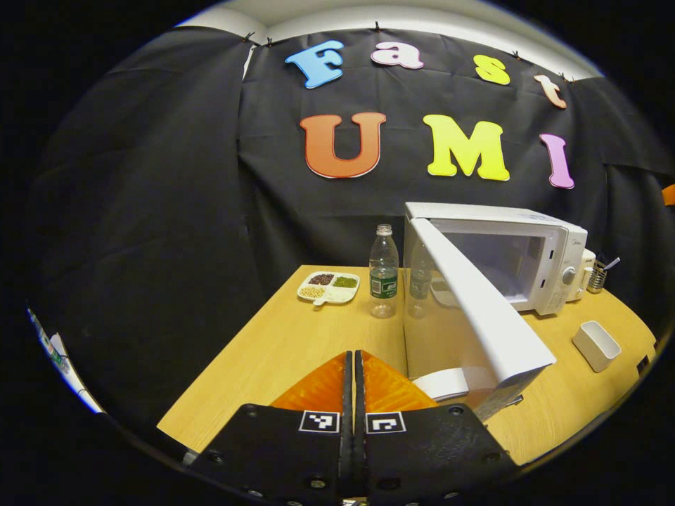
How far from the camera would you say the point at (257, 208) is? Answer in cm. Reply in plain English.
The camera is separated from the point at (257, 208) by 76 cm.
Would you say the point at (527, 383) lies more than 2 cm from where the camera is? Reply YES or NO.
YES
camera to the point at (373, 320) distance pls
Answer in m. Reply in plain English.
In this image, the depth of the point at (373, 320) is roughly 0.44 m.
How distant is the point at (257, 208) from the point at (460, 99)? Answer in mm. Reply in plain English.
Taking depth into account, the point at (460, 99) and the point at (257, 208) are 908 mm apart.
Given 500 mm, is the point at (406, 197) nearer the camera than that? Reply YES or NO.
NO
